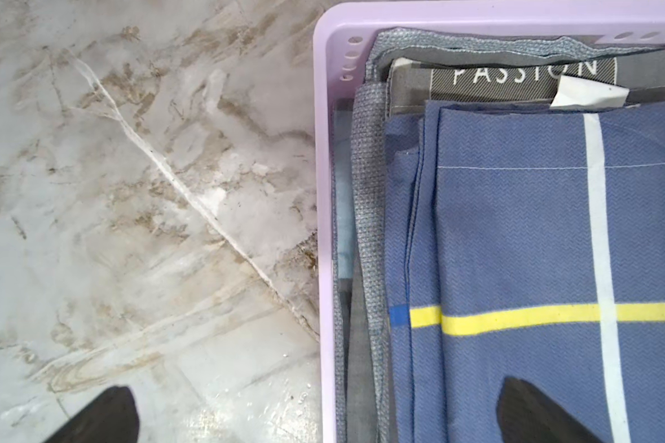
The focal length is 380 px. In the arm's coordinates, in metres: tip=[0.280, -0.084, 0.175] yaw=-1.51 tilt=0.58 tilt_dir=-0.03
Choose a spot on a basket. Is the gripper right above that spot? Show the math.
Basket: pixel (540, 22)
Going straight down, the gripper lands at: (305, 289)
Offset right in the picture: about 0.120 m
Offset up in the picture: about 0.138 m
Picture right, in the arm's axes = (cos(yaw), sin(yaw)) = (cos(-1.51), sin(-1.51)) = (0.061, -0.998)
Picture up, in the arm's axes = (-sin(yaw), cos(yaw)) = (0.998, 0.061)
Move = offset right * picture right + offset up * picture up = 0.120 * (0.061, -0.998) + 0.138 * (0.998, 0.061) = (0.145, -0.111) m
Target = tip + move = (0.280, -0.084) + (0.145, -0.111) = (0.425, -0.195) m
Distance to move = sqrt(0.145^2 + (-0.111)^2) = 0.183 m
Lined up (within 0.02 m)? 0.183 >= 0.02, so no
